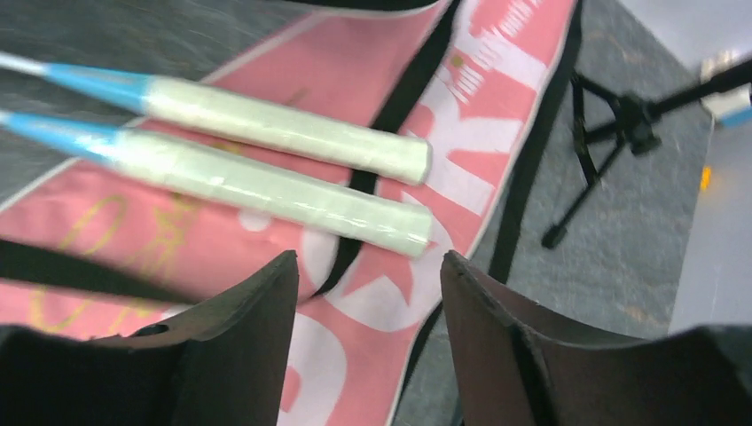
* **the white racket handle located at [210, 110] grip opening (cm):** 2.6
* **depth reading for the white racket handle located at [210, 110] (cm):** 20.7
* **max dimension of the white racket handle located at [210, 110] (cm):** 16.4
